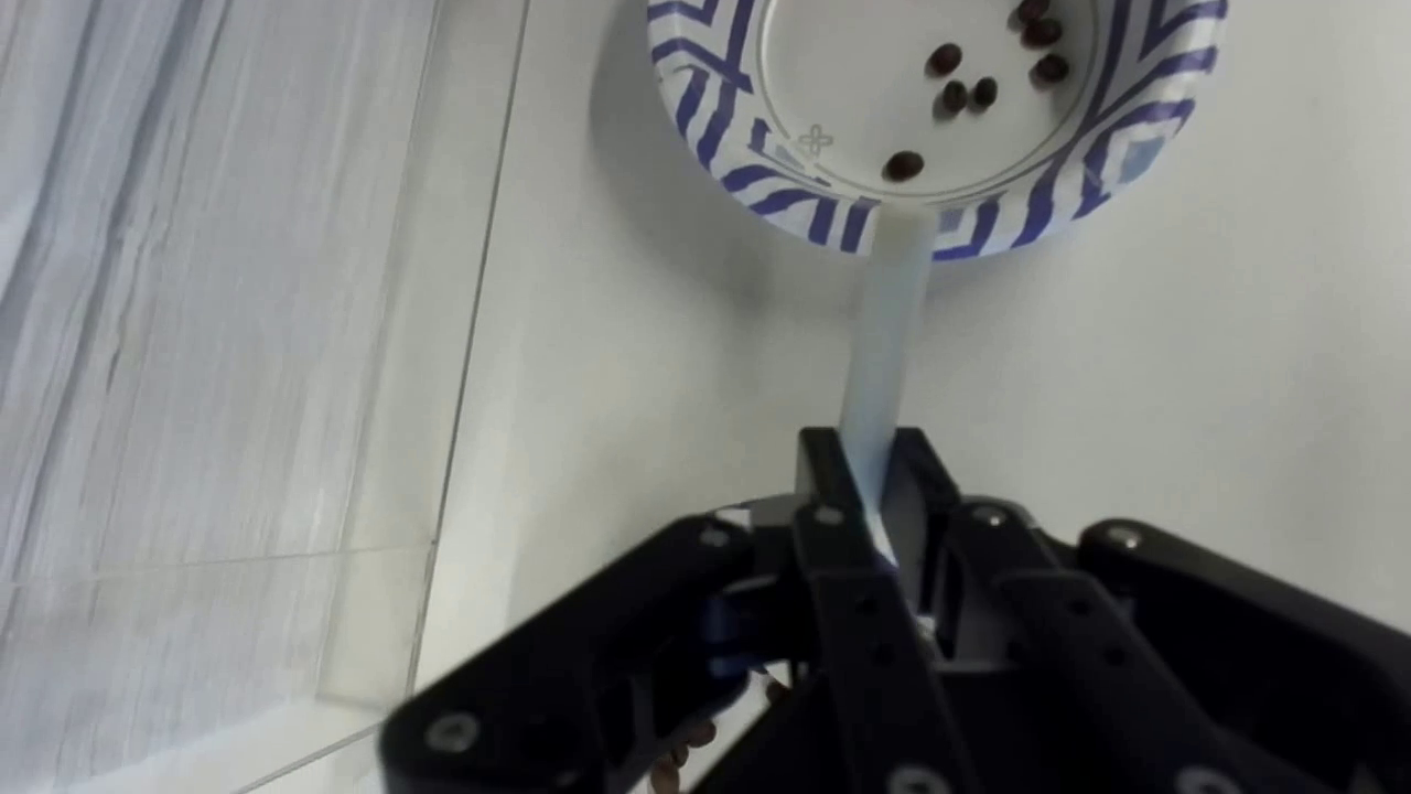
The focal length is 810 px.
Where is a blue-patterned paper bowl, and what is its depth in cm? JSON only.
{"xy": [706, 93], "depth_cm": 23.2}
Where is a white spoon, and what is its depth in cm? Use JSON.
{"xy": [885, 332], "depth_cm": 16.4}
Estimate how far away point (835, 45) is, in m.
0.254
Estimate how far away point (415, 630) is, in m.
0.257
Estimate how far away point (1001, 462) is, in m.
0.234
